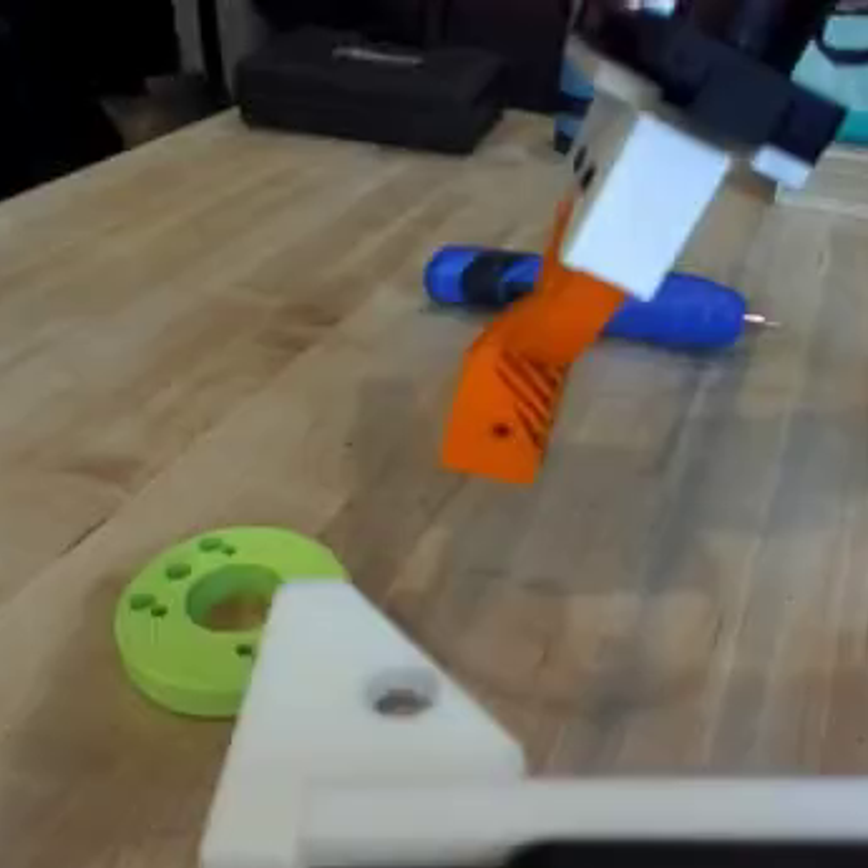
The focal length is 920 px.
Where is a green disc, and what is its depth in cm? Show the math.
Pixel: (194, 602)
Opposite edges: (147, 692), (277, 529)
Size in pixels = sqrt((277 - 147)^2 + (692 - 529)^2) = 208 px
Physical size ≈ 8.5 cm
Distance = focal length * physical size / size in pixels = 920 * 8.5 / 208 = 37.6 cm
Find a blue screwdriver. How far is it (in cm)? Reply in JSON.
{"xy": [698, 318], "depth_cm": 55.8}
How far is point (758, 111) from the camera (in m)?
0.26
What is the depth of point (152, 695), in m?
0.33
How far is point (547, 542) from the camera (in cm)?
42.7
